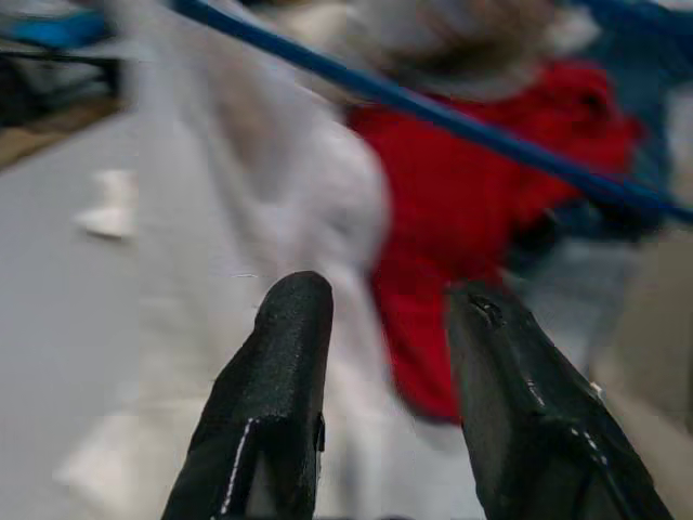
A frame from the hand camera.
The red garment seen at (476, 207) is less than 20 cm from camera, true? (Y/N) N
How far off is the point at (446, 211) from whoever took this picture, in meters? 0.234 m
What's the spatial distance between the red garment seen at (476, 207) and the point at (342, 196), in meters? 0.074 m
